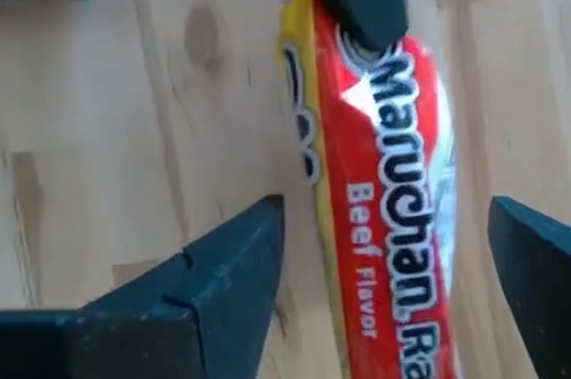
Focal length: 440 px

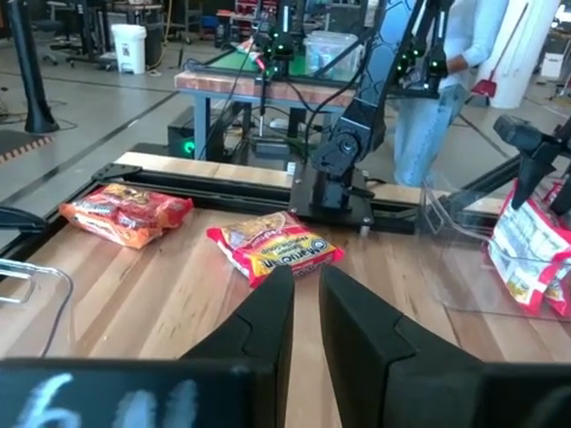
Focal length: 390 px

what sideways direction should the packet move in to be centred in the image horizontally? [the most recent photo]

Right.

